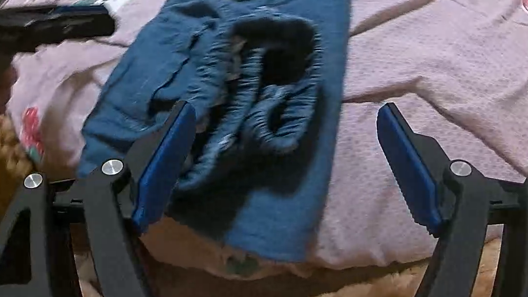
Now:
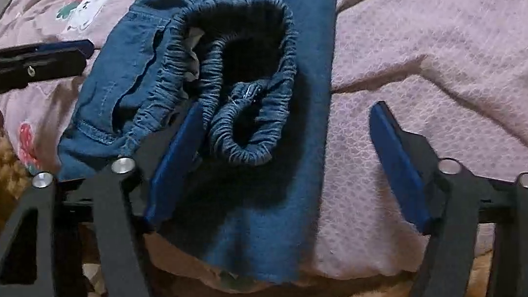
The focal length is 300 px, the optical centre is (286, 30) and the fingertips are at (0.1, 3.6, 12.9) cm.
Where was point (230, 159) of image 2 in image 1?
[263, 145]
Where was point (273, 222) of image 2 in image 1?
[288, 207]
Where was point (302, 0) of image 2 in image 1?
[321, 23]
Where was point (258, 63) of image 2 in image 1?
[286, 71]
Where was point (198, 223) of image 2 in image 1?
[217, 208]
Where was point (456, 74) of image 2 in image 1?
[446, 94]
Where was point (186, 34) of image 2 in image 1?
[232, 40]
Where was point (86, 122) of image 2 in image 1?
[117, 110]
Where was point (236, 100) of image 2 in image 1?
[268, 99]
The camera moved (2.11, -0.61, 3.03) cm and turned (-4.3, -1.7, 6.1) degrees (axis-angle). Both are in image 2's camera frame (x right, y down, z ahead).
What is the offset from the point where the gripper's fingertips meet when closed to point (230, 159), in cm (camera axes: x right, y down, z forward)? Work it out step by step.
Same point in image 1: (263, 145)
Lens distortion: too large to triangulate
Depth ≈ 11.7 cm
Right of the camera ≈ -2.4 cm
Down from the camera ≈ 5.4 cm
Offset = (right, down, depth) - fingertips = (-2.4, 5.4, 11.7) - (0.1, 3.6, 12.9) = (-2.5, 1.8, -1.2) cm
Between the fingers? maybe
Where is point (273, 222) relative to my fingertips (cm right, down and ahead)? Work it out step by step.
Same point in image 1: (288, 207)
Lens distortion: too large to triangulate
Depth ≈ 12.6 cm
Right of the camera ≈ -0.7 cm
Down from the camera ≈ 9.5 cm
Offset = (right, down, depth) - fingertips = (-0.7, 9.5, 12.6) - (0.1, 3.6, 12.9) = (-0.8, 5.9, -0.3) cm
Between the fingers? no
